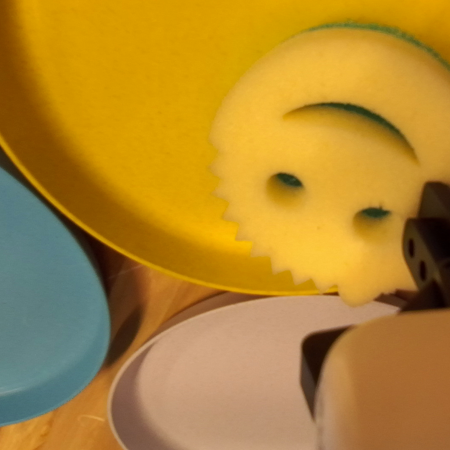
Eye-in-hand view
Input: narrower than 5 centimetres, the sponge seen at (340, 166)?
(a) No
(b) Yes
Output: a
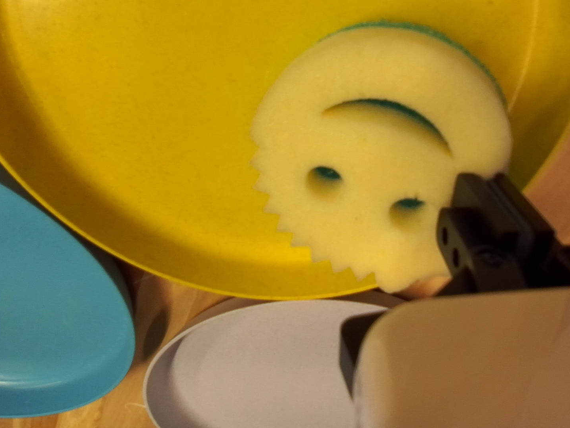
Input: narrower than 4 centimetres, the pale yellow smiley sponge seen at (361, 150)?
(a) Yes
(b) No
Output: b
